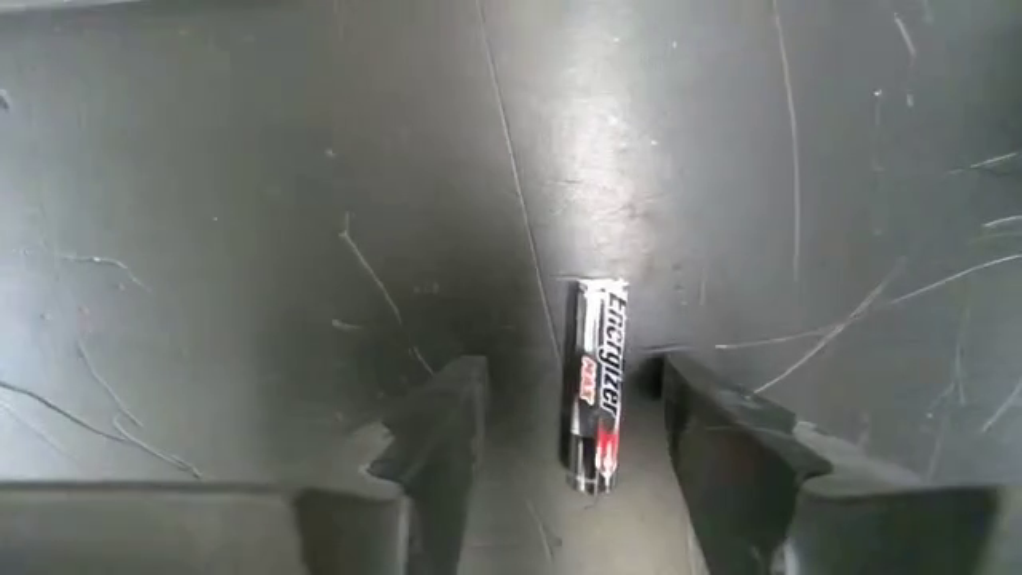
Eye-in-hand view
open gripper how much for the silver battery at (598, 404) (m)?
0.012 m
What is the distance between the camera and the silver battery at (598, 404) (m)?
0.103 m
